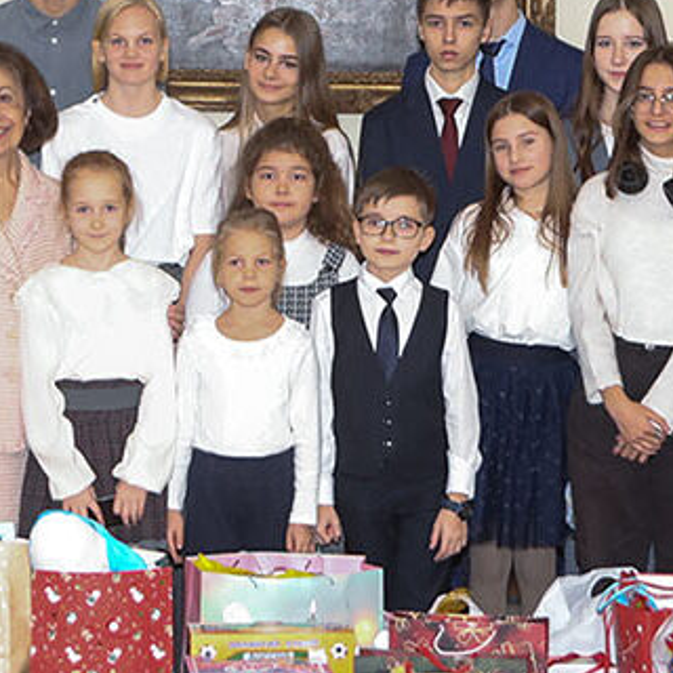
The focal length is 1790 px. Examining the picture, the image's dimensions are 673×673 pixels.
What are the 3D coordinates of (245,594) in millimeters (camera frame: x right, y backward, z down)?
(-140, -2721, 394)

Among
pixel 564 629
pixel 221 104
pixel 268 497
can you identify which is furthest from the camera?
pixel 221 104

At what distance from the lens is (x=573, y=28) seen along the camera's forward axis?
5.53m

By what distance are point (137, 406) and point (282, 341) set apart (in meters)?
0.32

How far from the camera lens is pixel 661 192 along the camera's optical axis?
3.69 m

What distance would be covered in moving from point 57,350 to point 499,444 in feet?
3.07

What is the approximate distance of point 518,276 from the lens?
12.3 feet

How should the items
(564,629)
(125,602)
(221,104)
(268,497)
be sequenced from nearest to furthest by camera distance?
(125,602)
(564,629)
(268,497)
(221,104)

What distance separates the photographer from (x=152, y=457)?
353cm

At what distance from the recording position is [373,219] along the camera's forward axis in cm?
366

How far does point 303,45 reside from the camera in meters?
4.02

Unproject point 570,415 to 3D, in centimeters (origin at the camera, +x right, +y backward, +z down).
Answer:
(49, -373, 16)

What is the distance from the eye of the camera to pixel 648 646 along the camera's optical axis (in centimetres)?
263

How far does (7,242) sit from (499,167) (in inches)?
40.8

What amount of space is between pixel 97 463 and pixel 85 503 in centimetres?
9

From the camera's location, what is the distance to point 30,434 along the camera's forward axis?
356cm

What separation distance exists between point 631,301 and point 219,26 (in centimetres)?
222

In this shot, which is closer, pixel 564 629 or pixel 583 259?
pixel 564 629

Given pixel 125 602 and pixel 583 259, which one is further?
pixel 583 259

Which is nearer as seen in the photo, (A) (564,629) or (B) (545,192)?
(A) (564,629)

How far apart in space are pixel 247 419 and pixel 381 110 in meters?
1.03

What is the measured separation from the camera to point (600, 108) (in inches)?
159

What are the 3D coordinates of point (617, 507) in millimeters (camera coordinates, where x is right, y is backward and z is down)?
(581, -3667, 354)
